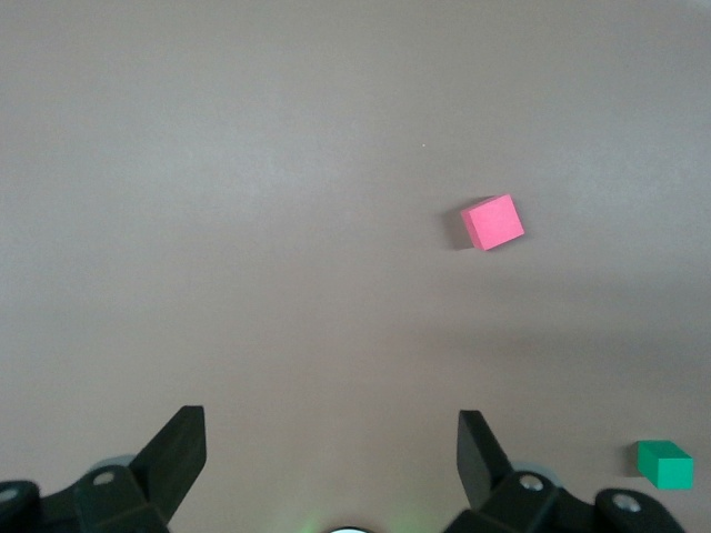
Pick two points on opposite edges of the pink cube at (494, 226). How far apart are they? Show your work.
Actual size ~ 6.2 cm
Edge pixels: (484, 201), (501, 243)
Size in pixels = sqrt((501 - 484)**2 + (243 - 201)**2) = 45 px
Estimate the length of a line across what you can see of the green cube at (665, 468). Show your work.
Actual size ~ 6.9 cm
Edge pixels: (665, 441), (665, 489)
Size in pixels = 489 - 441 = 48 px
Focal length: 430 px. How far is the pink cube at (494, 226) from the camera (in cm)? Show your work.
Distance from the camera = focal length * actual size / size in pixels = 430 * 6.2 / 45 = 59.2 cm
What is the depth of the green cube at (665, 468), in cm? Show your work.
Distance from the camera = focal length * actual size / size in pixels = 430 * 6.9 / 48 = 61.8 cm
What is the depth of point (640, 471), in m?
0.68
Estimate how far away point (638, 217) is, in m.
0.63
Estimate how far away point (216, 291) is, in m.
0.68
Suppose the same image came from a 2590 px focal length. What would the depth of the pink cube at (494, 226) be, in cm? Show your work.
Distance from the camera = focal length * actual size / size in pixels = 2590 * 6.2 / 45 = 356.8 cm
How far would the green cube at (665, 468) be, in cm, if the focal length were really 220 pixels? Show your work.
Distance from the camera = focal length * actual size / size in pixels = 220 * 6.9 / 48 = 31.6 cm
